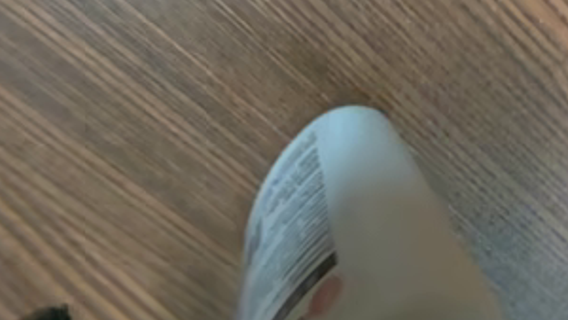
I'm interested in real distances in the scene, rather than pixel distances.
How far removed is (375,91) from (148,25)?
0.194ft

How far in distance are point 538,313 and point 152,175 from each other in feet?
0.388

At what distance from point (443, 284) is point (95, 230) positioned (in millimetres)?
121

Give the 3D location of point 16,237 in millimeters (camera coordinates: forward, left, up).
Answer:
(174, 72, -21)

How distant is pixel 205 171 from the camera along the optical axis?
0.544 feet

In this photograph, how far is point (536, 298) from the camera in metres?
0.178

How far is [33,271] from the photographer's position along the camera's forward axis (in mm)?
177

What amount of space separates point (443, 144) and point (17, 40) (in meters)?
0.112

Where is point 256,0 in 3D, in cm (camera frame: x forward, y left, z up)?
(15.0, 0.7, 3.9)

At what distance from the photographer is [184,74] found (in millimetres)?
157

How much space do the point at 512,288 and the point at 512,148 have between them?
4.3 cm

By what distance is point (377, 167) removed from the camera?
4.51 inches

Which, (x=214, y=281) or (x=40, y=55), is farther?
(x=214, y=281)

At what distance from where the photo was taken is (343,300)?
7.6 centimetres

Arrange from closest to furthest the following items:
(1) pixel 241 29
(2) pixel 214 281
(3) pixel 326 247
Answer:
(3) pixel 326 247, (1) pixel 241 29, (2) pixel 214 281

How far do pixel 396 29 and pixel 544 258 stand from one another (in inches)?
3.14

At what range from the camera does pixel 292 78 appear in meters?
0.157

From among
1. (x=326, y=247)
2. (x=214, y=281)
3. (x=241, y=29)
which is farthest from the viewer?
(x=214, y=281)

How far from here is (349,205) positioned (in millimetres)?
100

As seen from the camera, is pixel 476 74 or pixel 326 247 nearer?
pixel 326 247

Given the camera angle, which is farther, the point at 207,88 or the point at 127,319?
the point at 127,319

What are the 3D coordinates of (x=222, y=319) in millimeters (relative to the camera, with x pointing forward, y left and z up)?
(181, 17, -45)

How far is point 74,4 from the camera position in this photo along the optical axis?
0.152m
